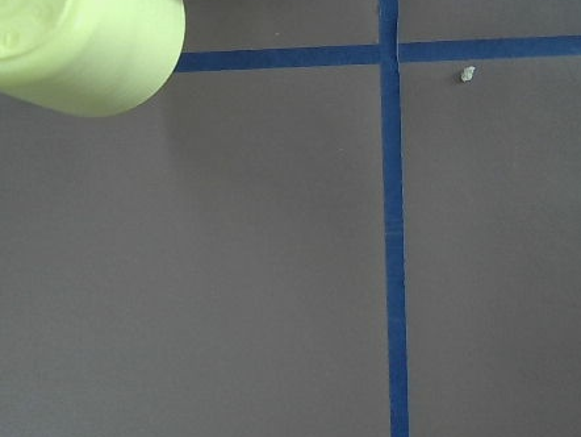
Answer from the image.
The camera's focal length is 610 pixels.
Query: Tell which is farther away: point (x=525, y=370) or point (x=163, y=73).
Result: point (x=525, y=370)
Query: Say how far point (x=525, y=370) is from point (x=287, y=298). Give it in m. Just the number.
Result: 0.132
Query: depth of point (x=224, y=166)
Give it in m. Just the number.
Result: 0.317
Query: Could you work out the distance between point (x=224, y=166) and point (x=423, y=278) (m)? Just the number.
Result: 0.120
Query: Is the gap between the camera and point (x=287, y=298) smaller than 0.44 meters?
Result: Yes.
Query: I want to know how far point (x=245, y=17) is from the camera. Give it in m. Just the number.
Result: 0.305
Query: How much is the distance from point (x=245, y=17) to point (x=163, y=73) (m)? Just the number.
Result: 0.096
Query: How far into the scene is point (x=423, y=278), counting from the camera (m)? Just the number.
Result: 0.325
